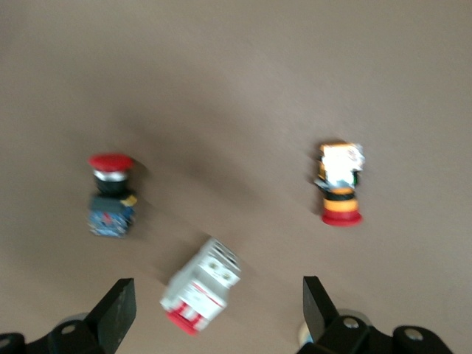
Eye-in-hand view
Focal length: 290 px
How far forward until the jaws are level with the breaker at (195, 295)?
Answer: 84 millimeters
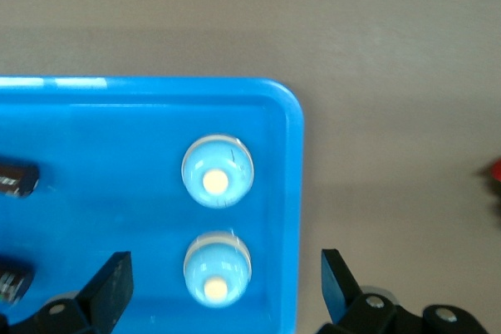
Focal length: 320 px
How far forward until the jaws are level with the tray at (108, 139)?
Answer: 134 millimeters
